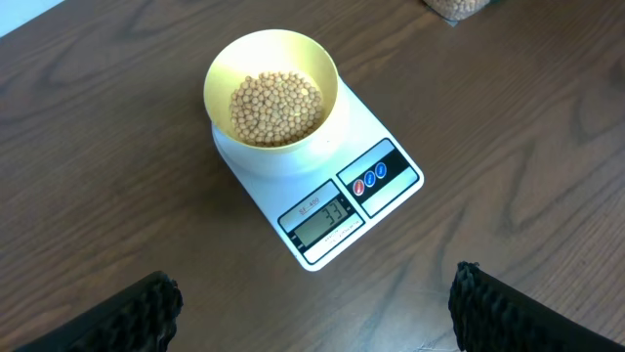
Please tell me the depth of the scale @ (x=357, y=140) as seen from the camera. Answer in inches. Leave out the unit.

12.9

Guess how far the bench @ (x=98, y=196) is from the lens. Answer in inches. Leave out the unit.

13.3

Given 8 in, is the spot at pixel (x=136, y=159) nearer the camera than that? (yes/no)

No

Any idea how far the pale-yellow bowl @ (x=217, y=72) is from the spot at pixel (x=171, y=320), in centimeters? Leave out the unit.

24.1

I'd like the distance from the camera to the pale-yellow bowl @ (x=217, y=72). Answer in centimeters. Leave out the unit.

28.8

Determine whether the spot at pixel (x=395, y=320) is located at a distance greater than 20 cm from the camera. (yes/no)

Yes

